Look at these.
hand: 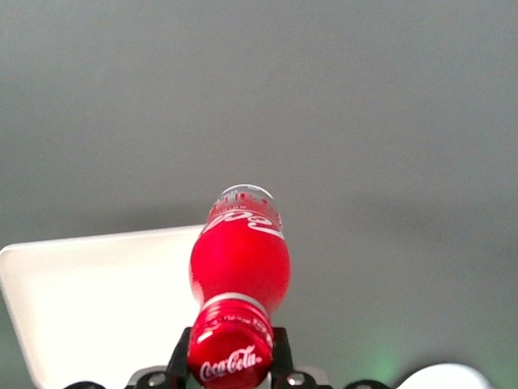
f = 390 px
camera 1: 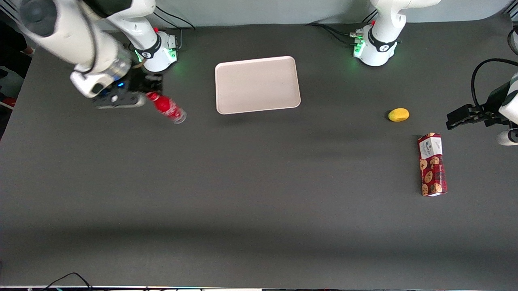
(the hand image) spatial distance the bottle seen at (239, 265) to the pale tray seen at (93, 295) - 0.51 meters
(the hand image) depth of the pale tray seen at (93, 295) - 0.58 meters
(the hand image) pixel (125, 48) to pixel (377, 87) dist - 0.30 meters
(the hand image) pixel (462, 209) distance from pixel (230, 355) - 0.48 meters
